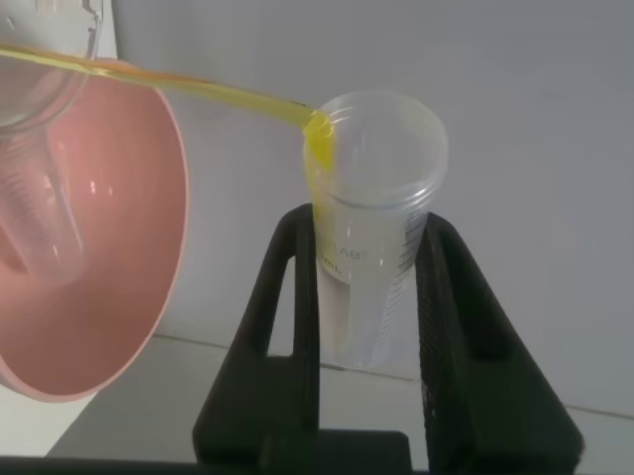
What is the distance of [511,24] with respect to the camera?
25.2 centimetres

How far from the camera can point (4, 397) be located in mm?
254

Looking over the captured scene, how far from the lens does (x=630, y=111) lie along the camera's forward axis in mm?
262

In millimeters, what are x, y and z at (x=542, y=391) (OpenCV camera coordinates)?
(38, 26, 70)

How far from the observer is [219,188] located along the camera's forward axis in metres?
0.330

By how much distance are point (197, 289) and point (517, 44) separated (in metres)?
0.304

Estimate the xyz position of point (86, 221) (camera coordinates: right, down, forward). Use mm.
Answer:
(-127, -9, 240)

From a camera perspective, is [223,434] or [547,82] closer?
[223,434]

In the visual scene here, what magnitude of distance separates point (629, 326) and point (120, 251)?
378 millimetres

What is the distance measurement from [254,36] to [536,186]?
215 mm

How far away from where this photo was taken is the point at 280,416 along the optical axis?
0.070m

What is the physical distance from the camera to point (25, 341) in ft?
0.668

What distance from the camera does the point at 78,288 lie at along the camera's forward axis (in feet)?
0.785

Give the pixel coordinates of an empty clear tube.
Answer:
(35,210)

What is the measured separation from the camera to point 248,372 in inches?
3.03

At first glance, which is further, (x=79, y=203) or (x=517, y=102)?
(x=517, y=102)

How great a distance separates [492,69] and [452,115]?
3.6cm

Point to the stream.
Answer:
(173, 81)

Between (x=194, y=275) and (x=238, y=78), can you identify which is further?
(x=194, y=275)
